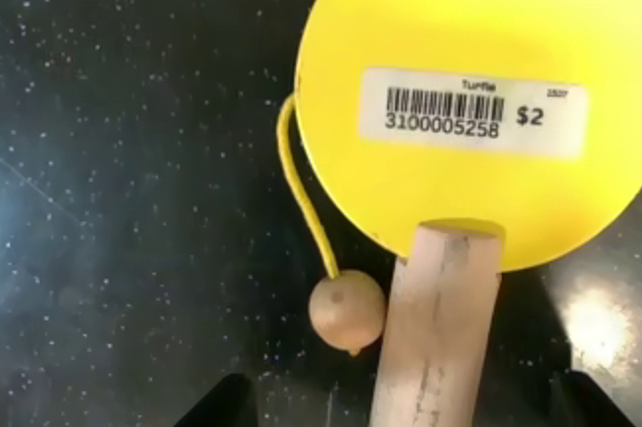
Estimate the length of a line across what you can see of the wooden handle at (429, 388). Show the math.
Real size ≈ 1.4 cm
Edges: (376, 379), (475, 396)
Apparent size = sqrt((475 - 376)^2 + (396 - 379)^2) = 100 px
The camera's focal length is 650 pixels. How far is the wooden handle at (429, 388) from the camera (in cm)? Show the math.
Distance = focal length * real size / apparent size = 650 * 1.4 / 100 = 9.1 cm
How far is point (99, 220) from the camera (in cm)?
10.3
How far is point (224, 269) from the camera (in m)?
0.10
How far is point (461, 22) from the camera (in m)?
0.08
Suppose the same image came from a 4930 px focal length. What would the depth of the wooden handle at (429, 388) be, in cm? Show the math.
Distance = focal length * real size / apparent size = 4930 * 1.4 / 100 = 69.0 cm
